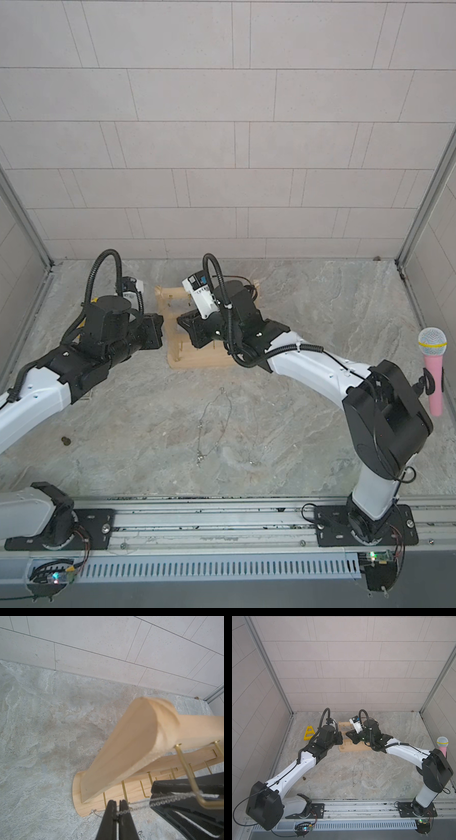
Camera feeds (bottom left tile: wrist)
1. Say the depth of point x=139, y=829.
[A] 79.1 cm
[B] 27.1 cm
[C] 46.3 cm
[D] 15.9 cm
[B] 27.1 cm
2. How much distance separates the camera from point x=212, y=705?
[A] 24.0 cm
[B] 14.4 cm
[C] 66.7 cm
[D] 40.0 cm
[C] 66.7 cm
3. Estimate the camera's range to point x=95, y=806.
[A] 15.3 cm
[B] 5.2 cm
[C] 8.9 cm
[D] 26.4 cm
[D] 26.4 cm
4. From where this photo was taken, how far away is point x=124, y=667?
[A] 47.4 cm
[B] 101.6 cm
[A] 47.4 cm
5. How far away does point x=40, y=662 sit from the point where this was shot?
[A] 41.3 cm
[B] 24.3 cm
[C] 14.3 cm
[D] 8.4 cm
[A] 41.3 cm
